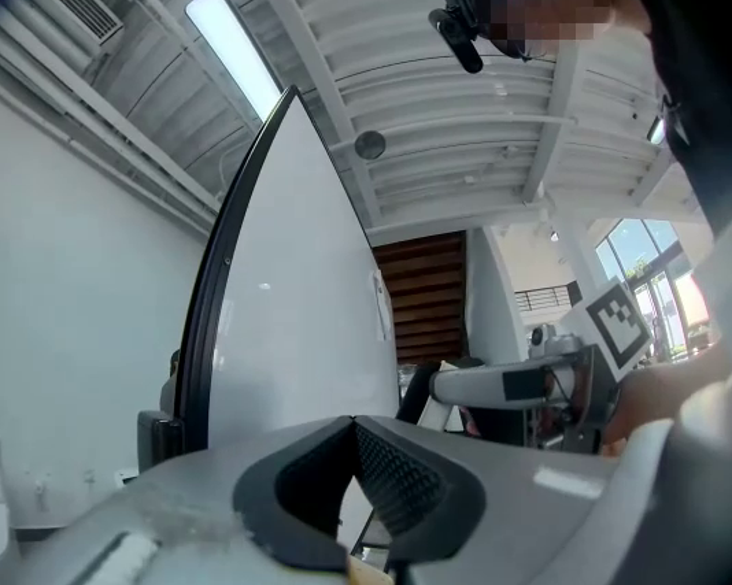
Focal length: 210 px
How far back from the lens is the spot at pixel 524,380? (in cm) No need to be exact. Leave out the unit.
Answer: 11
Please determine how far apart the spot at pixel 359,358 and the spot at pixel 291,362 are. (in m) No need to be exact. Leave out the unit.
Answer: 0.29
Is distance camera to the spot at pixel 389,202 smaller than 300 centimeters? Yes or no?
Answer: Yes.
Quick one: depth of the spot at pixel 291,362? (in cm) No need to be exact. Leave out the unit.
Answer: 21
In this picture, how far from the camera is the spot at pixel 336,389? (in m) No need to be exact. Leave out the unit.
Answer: 0.32
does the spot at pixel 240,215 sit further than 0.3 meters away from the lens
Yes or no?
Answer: No.
